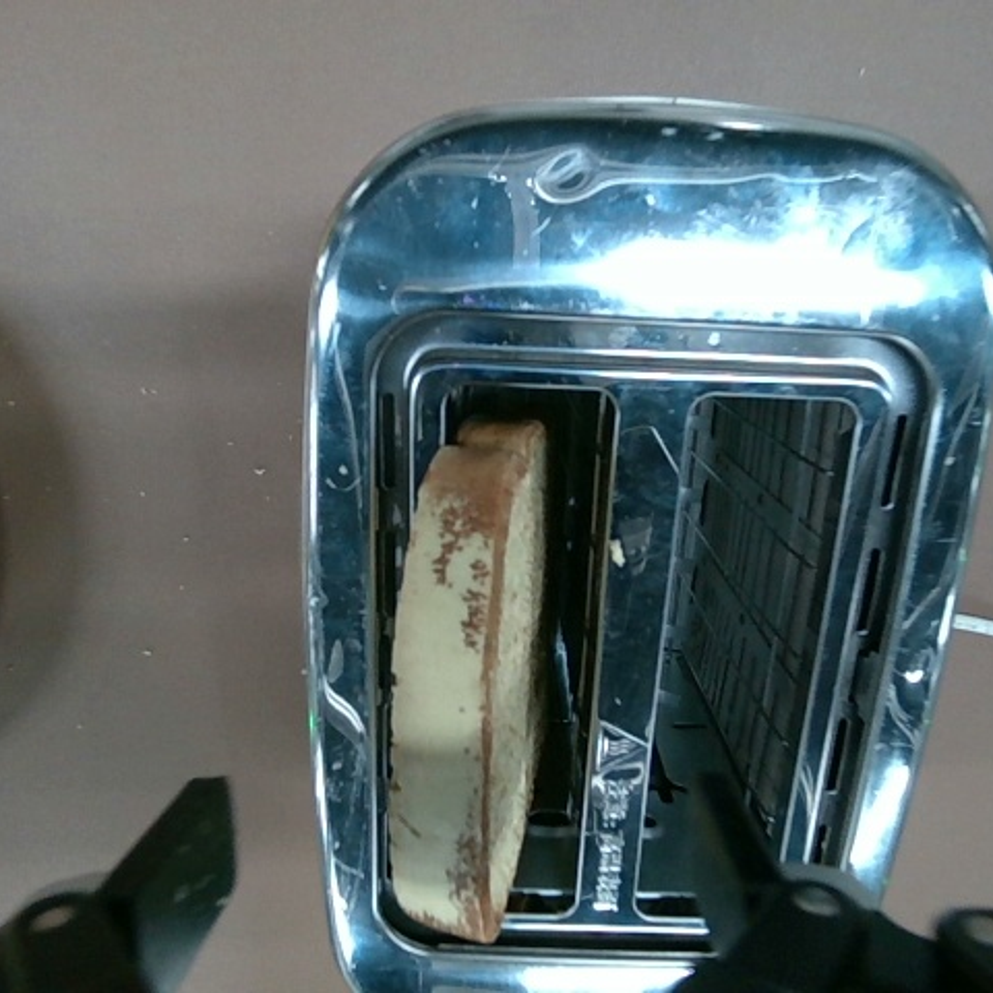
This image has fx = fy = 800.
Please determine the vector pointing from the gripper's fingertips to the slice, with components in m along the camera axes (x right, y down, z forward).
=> (0.002, -0.020, -0.019)
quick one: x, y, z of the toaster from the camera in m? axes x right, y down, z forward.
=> (0.045, -0.039, 0.162)
